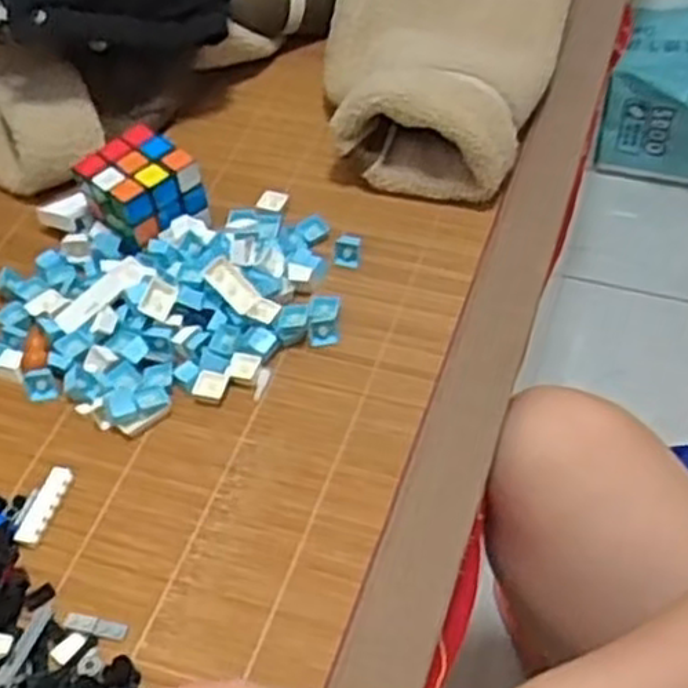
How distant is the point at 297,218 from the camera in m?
0.673

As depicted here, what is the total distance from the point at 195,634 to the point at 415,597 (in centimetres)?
11.8

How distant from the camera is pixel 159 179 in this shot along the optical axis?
620 millimetres

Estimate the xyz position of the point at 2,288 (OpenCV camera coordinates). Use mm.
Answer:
(-229, -36, 635)

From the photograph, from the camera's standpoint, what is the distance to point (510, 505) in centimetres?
54.9

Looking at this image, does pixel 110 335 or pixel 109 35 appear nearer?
pixel 110 335

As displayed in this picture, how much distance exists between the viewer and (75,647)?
468mm

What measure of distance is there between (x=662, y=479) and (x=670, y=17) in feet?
3.323

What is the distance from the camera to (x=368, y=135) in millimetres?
661

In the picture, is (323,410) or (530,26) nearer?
(323,410)

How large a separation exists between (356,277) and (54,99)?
0.882 feet

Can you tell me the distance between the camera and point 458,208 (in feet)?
2.175

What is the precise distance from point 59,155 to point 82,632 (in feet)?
1.196

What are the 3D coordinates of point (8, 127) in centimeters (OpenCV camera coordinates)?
(-24.3, -15.7, 69.5)

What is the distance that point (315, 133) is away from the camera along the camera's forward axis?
0.738 m

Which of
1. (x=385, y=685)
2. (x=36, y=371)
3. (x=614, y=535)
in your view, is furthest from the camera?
(x=36, y=371)

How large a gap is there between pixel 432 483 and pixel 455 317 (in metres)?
0.122

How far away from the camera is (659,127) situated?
129.8cm

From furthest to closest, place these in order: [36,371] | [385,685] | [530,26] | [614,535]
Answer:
1. [530,26]
2. [36,371]
3. [614,535]
4. [385,685]

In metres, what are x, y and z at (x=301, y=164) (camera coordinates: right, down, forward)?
(-0.032, -0.136, 0.708)

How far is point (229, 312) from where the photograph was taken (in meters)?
0.589

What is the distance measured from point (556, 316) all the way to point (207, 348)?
0.717 metres

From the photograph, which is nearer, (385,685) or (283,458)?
(385,685)
